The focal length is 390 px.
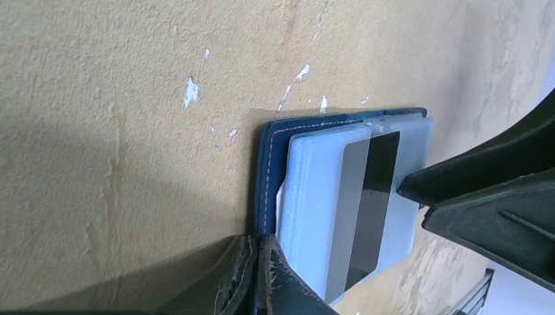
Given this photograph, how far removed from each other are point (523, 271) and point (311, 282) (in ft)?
0.361

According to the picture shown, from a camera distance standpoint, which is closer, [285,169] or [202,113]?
[202,113]

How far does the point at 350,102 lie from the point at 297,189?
59mm

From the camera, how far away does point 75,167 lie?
0.096 meters

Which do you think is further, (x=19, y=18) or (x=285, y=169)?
(x=285, y=169)

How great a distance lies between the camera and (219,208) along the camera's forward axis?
0.448ft

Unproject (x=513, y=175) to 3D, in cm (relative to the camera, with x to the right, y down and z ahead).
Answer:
(13.6, 1.0, 22.3)

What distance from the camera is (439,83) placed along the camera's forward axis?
27.1cm

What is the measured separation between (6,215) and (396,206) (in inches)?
7.71

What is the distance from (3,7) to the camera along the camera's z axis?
7.8 cm

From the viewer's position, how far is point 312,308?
0.256ft

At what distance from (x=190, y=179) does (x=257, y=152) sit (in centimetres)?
3.0

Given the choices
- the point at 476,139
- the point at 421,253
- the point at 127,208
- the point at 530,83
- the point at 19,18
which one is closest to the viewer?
the point at 19,18

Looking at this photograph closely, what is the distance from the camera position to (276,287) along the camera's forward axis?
9.0 cm

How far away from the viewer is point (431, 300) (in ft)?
1.378

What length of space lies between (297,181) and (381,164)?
0.068 m

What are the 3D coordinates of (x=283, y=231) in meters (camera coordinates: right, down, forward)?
(0.002, 0.029, 0.154)

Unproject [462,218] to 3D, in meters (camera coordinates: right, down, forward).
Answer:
(0.091, 0.030, 0.189)

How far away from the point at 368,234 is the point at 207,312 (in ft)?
0.495

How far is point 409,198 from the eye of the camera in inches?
9.02

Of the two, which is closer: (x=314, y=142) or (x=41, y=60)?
(x=41, y=60)

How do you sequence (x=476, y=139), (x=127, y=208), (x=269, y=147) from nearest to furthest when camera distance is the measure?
1. (x=127, y=208)
2. (x=269, y=147)
3. (x=476, y=139)

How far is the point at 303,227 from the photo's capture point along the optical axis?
6.34 inches
